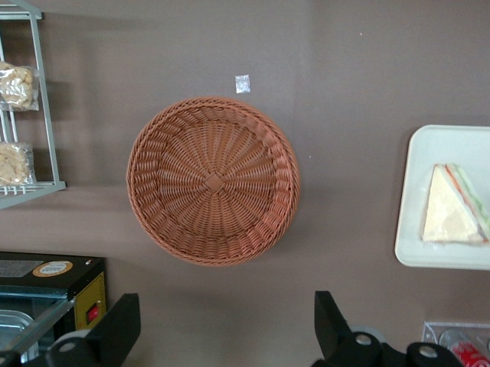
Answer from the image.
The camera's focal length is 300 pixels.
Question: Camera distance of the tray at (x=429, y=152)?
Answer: The tray at (x=429, y=152) has a depth from the camera of 530 millimetres.

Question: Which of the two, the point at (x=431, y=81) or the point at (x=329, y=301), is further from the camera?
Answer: Out of the point at (x=431, y=81) and the point at (x=329, y=301), the one further from the camera is the point at (x=431, y=81).

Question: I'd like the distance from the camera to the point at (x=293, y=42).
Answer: In camera coordinates, the point at (x=293, y=42) has a depth of 509 millimetres.

